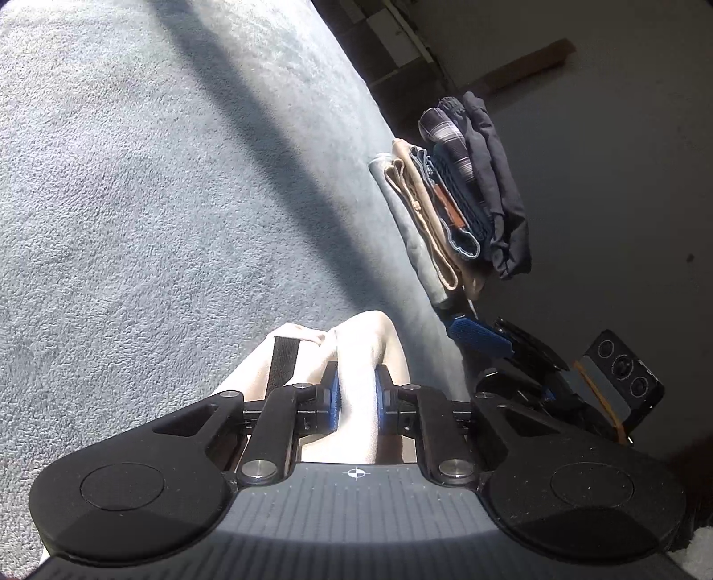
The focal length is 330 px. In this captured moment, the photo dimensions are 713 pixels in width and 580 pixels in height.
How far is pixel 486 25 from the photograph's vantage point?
3.797 feet

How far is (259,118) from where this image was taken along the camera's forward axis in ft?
0.830

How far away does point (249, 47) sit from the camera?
0.923 feet

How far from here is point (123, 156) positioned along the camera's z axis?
0.134m

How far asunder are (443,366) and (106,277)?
380mm

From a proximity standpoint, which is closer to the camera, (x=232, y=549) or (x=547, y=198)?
(x=232, y=549)

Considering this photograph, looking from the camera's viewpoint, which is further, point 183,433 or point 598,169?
point 598,169

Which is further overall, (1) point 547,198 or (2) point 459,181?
(1) point 547,198

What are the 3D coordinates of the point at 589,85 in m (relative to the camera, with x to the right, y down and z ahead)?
(1.117, -1.008, 1.084)

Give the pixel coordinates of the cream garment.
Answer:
(366, 339)

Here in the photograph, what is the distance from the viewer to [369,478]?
2.36 inches

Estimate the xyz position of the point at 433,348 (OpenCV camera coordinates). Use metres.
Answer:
(0.092, 0.066, 0.402)

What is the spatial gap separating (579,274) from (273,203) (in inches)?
62.03

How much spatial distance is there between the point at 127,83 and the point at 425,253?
1.283ft

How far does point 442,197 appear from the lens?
0.416 m

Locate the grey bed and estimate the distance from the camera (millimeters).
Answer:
[134,179], 139 millimeters

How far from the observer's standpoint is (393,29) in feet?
3.238

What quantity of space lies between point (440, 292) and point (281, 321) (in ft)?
0.943

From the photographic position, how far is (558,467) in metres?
0.054
